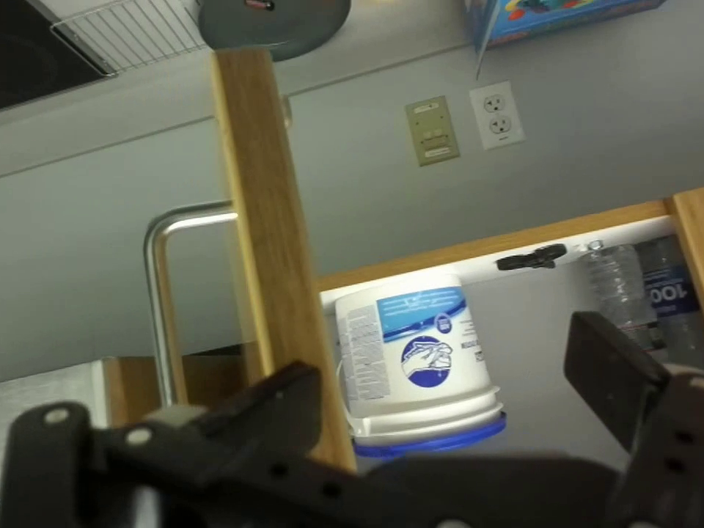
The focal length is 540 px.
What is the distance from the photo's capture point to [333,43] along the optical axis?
1.012 m

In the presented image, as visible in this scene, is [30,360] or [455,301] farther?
[30,360]

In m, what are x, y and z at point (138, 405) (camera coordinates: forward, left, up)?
(0.105, 0.042, -0.028)

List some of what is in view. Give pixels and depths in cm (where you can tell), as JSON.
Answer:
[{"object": "white bucket", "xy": [367, 374], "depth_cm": 61.2}, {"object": "metal handle", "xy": [157, 293]}, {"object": "clear plastic bottle", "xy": [616, 287]}, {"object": "open wooden cabinet door", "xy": [274, 220]}]

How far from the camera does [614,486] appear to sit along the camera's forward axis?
8.4cm

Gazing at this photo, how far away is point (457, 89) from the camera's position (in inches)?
38.21

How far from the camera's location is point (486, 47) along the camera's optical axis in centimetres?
88.1

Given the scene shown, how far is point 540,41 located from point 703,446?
1.002 meters

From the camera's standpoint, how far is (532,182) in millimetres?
926

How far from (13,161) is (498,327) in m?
0.986

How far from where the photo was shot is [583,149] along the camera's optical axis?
92.5cm

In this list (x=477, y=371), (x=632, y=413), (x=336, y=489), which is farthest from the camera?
(x=477, y=371)

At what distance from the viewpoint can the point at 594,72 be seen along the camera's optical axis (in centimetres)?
94.3

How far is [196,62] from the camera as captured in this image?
1010 mm

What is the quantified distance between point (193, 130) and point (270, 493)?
40.50 inches

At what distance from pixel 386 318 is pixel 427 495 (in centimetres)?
53.7

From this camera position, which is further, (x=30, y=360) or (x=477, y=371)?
(x=30, y=360)

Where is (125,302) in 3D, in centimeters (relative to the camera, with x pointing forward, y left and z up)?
(98.6, 42.8, -7.3)
